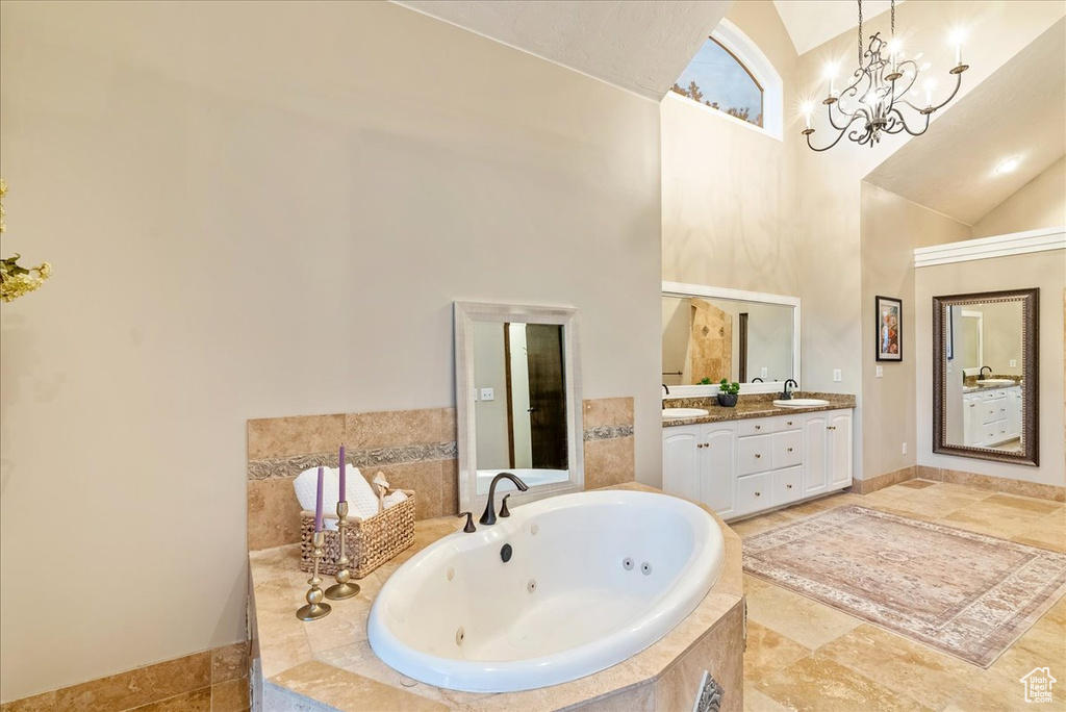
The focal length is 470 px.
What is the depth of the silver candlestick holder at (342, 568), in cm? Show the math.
Edges: (346, 501), (333, 600)
Actual size: about 29.5 cm
Size in the image = sqrt((346 - 333)^2 + (600 - 501)^2) = 100 px
Depth = focal length * actual size / size in the image = 470 * 29.5 / 100 = 138.7 cm
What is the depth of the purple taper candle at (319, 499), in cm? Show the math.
Edges: (320, 466), (318, 532)
Actual size: about 18.2 cm
Size in the image = sqrt((320 - 318)^2 + (532 - 466)^2) = 66 px
Depth = focal length * actual size / size in the image = 470 * 18.2 / 66 = 129.6 cm
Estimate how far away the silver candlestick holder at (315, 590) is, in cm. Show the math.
Edges: (322, 529), (302, 621)
Actual size: about 25.4 cm
Size in the image = sqrt((322 - 302)^2 + (621 - 529)^2) = 94 px
Depth = focal length * actual size / size in the image = 470 * 25.4 / 94 = 127.0 cm
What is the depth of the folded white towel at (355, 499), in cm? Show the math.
Edges: (295, 497), (377, 497)
Actual size: about 27.6 cm
Size in the image = 377 - 295 = 82 px
Depth = focal length * actual size / size in the image = 470 * 27.6 / 82 = 158.2 cm
